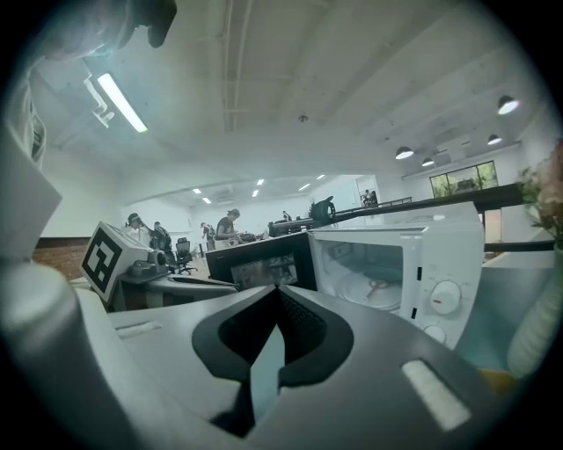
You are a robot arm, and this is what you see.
Of point (233, 133) and point (354, 257), the shallower in depth is point (354, 257).
Along the optical axis, point (273, 207) lies beyond point (203, 124) by 200 cm.
Point (245, 147) is at a depth of 258 cm.
Point (223, 287) sits 13 cm from the camera.
Point (188, 250) has a depth from the camera of 349 cm.
